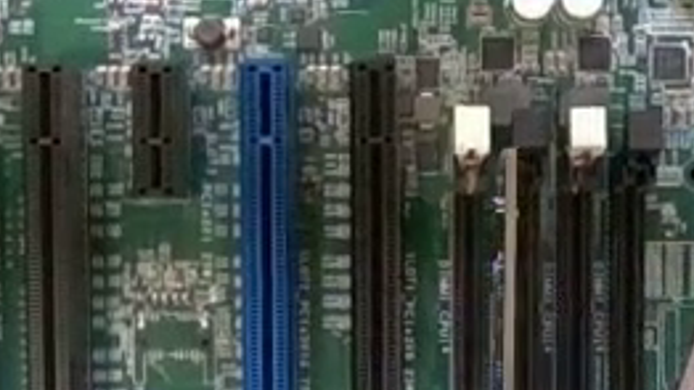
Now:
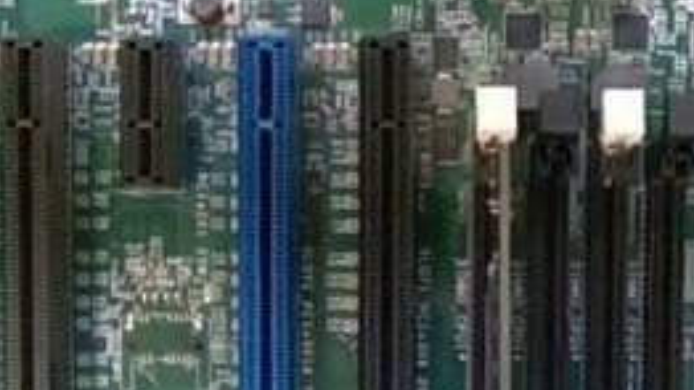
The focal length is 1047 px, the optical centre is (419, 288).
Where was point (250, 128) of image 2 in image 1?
[251, 144]
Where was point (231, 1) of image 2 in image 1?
[232, 27]
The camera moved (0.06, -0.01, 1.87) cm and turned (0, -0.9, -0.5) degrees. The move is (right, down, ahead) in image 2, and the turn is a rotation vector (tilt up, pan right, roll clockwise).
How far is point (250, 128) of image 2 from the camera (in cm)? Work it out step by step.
Same point in image 1: (251, 144)
Lens distortion: small
With the camera's turn undone = (251, 144) rotated by (0, 0.9, 0.5) degrees = (269, 143)
Parallax in x = 269 − 250 = 19 px
Pixels from centre = 269 − 419 = -150 px
Depth = (focal length × move right − pixels from centre × move ahead) ÷ parallax = (1047 × 0.06 − (-150) × 1.87) ÷ 19 = (62.82 − (-280.5)) ÷ 19 = 343.32 ÷ 19 = 18.1 cm
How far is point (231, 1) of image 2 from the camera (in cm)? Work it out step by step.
Same point in image 1: (232, 27)
Lens distortion: small
With the camera's turn undone = (232, 27) rotated by (0, 0.9, 0.5) degrees = (251, 26)
Parallax in y = 26 − 1 = 25 px
Pixels from centre = 26 − 288 = -262 px
Depth = (focal length × move down − pixels from centre × move ahead) ÷ parallax = (1047 × (-0.01) − (-262) × 1.87) ÷ 25 = (-10.47 − (-489.94)) ÷ 25 = 479.47 ÷ 25 = 19.2 cm
